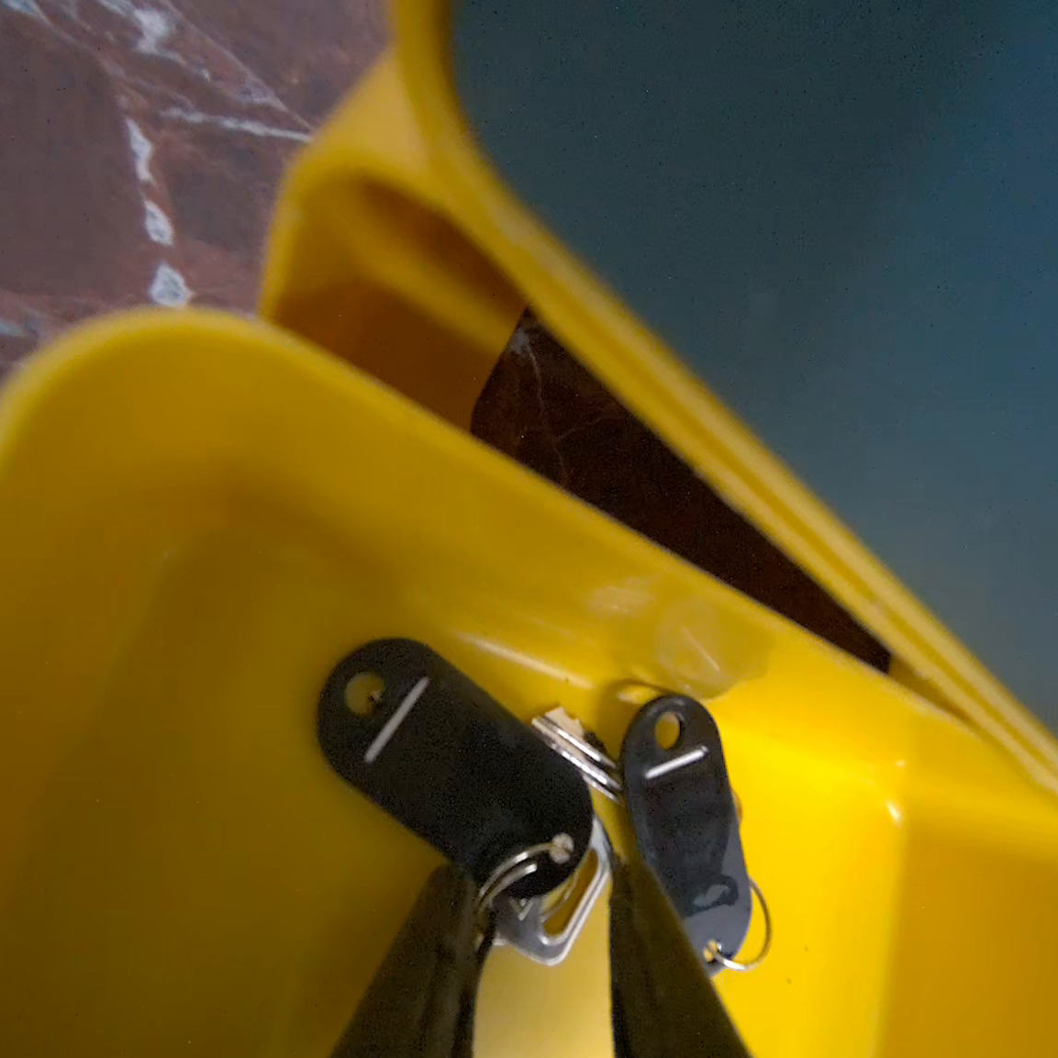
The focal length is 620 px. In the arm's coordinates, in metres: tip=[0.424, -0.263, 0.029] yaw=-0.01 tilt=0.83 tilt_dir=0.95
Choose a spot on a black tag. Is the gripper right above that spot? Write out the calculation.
Black tag: at (418, 740)
Spot straight below the gripper: (510, 879)
Gap right in the image ≈ -0.017 m
Gap up in the image ≈ 0.023 m
Image right, in the arm's axes = (cos(yaw), sin(yaw)) = (cos(-0.01), sin(-0.01)) = (1.000, -0.010)
Image up, in the arm's axes = (-sin(yaw), cos(yaw)) = (0.010, 1.000)
Move = gap right * image right + gap up * image up = -0.017 * (1.000, -0.010) + 0.023 * (0.010, 1.000) = (-0.017, 0.023) m
Target = tip + move = (0.424, -0.263) + (-0.017, 0.023) = (0.407, -0.240) m
Length of the move = sqrt((-0.017)^2 + 0.023^2) = 0.029 m
Lined up (within 0.02 m)? 0.029 >= 0.02, so no
